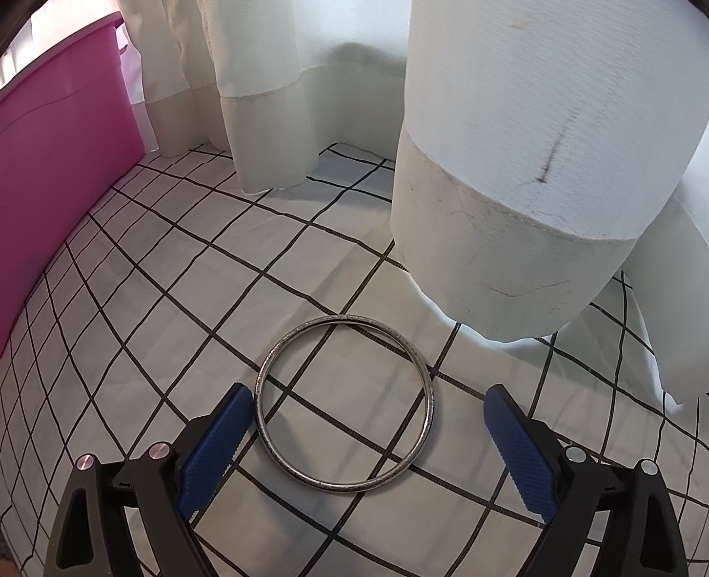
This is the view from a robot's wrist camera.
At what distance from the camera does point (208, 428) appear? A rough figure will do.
I'd estimate 3 in.

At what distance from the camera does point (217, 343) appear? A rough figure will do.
I'd estimate 5 in.

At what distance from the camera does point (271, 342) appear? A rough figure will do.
I'd estimate 5 in.

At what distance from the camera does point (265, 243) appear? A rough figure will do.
I'd estimate 6 in.

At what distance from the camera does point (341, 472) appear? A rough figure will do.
I'd estimate 4 in.

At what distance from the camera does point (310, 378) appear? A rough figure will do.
I'd estimate 5 in.

